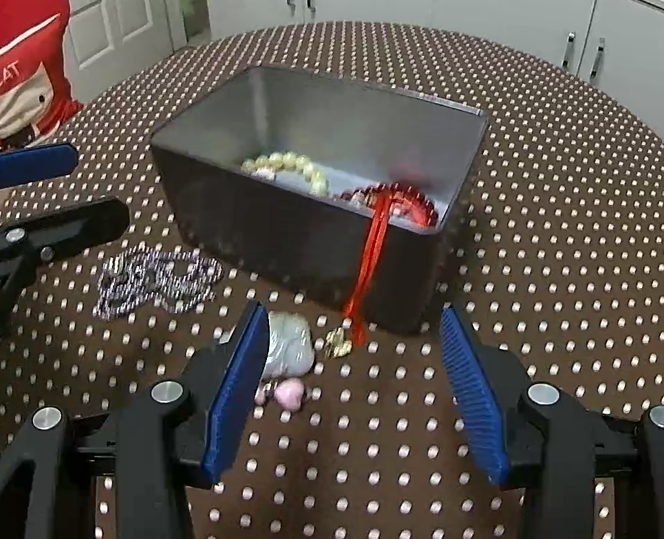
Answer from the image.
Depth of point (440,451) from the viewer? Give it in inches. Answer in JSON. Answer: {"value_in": 6.1}
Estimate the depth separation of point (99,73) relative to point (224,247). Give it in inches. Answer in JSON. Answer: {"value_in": 56.7}
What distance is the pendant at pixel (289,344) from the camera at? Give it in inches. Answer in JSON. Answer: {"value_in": 7.1}
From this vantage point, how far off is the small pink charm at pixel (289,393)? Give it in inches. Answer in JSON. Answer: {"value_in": 6.5}
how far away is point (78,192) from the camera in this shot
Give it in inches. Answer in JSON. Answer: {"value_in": 10.1}
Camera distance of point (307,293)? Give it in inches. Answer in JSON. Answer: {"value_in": 7.8}
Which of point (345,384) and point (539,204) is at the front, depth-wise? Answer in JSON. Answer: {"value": "point (345,384)"}
